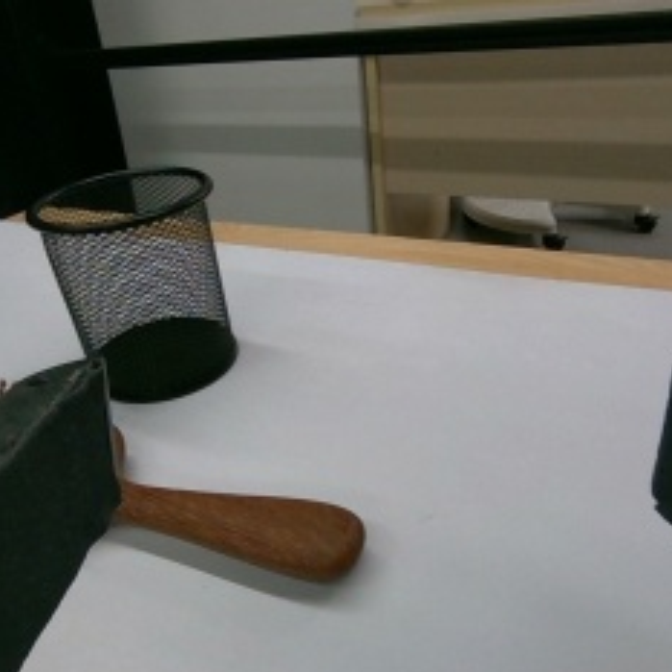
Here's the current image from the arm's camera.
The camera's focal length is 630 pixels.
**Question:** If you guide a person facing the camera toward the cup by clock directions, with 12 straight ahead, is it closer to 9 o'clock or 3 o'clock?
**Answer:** 3 o'clock

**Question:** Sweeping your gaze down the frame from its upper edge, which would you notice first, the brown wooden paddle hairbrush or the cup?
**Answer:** the cup

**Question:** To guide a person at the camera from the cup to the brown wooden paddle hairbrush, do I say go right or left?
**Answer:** right

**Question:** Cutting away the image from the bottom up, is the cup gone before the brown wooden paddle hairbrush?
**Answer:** no

